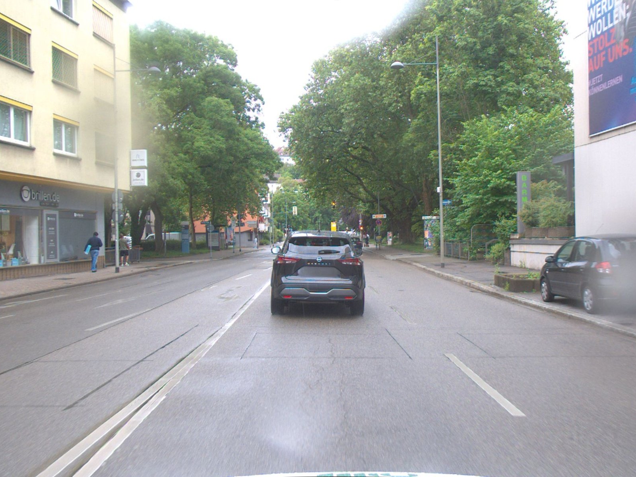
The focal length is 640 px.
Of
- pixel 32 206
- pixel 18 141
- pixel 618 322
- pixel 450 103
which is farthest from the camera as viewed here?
pixel 450 103

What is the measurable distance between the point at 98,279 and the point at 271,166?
84.4 ft

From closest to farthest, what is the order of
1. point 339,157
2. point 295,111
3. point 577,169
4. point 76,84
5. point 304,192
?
point 577,169 → point 76,84 → point 295,111 → point 339,157 → point 304,192

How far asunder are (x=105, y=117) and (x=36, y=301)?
51.4 ft

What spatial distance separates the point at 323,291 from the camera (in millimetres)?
11430

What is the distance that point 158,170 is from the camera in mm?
39405

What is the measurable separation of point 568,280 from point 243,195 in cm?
6263

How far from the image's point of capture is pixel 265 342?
9.09 meters

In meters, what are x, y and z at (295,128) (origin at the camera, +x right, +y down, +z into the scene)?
(-1.88, -8.87, 54.15)

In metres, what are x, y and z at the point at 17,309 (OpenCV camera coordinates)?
(-7.12, 1.61, 15.41)

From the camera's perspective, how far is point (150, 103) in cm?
4501

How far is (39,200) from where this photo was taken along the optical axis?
27193mm

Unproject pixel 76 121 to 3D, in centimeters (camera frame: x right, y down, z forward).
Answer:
(-1059, -491, 2846)

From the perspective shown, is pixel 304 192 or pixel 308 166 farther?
pixel 304 192

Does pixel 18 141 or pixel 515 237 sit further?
pixel 515 237

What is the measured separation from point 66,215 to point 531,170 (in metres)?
22.1

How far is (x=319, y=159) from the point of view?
201 ft

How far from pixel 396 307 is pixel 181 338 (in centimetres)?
570

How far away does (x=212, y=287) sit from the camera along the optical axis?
61.4 ft

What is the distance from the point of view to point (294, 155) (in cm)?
7425

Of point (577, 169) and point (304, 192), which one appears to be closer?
point (577, 169)

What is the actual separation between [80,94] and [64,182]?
407cm

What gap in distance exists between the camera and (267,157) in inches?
1999
